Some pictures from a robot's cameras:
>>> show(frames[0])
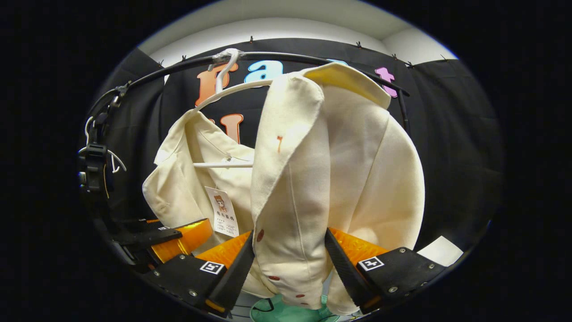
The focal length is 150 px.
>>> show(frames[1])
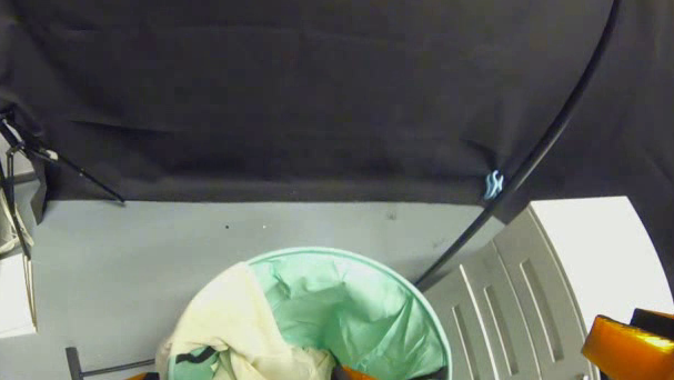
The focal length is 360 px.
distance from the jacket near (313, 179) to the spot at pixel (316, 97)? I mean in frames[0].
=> A string stretched from the jacket near (313, 179) to the spot at pixel (316, 97) would measure 0.061 m.
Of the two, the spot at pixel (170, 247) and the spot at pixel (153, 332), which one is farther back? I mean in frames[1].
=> Between the spot at pixel (170, 247) and the spot at pixel (153, 332), the greater distance from the camera belongs to the spot at pixel (170, 247).
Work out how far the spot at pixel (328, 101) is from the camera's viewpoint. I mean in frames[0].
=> Seen from the camera, the spot at pixel (328, 101) lies at a depth of 0.096 m.
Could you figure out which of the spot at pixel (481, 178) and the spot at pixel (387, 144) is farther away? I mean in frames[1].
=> Of the pair the spot at pixel (481, 178) and the spot at pixel (387, 144), the one farther out is the spot at pixel (481, 178).
